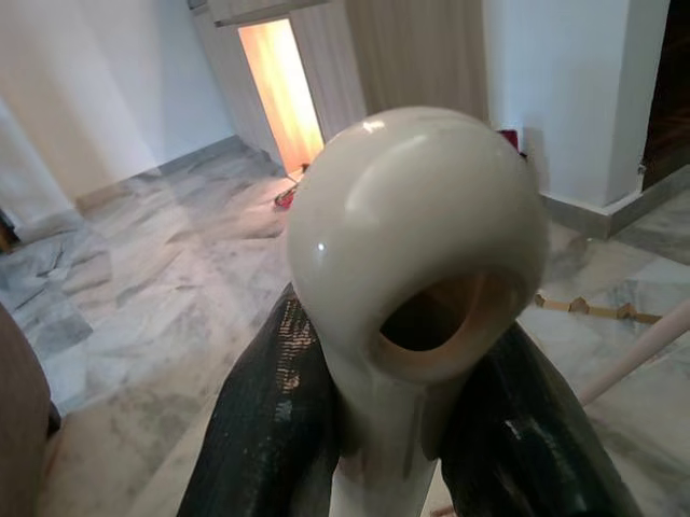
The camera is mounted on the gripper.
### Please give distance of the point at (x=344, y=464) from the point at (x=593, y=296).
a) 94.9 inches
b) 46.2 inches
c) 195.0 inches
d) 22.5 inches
b)

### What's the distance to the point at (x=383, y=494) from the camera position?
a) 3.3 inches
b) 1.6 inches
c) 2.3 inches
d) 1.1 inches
a)

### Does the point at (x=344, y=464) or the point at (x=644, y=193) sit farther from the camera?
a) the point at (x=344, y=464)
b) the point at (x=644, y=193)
b)

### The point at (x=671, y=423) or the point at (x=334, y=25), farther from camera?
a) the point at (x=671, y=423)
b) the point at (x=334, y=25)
b)

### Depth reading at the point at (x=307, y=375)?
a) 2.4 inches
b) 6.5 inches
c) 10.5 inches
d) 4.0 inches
a)

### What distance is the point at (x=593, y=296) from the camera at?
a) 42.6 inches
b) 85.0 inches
a)

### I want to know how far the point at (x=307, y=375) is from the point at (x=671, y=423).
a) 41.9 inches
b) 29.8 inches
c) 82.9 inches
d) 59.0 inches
a)

